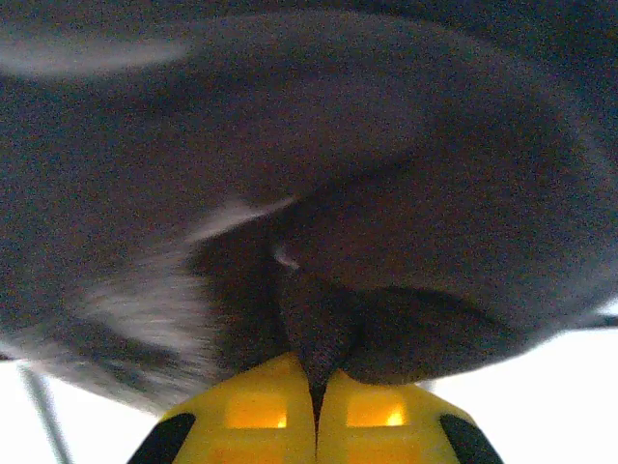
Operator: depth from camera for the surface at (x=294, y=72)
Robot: It's 7.7cm away.
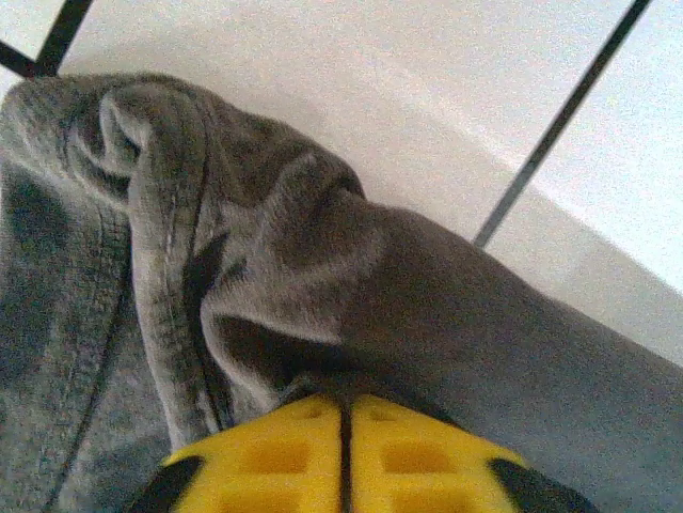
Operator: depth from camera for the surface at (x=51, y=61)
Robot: It's 8.1cm away.
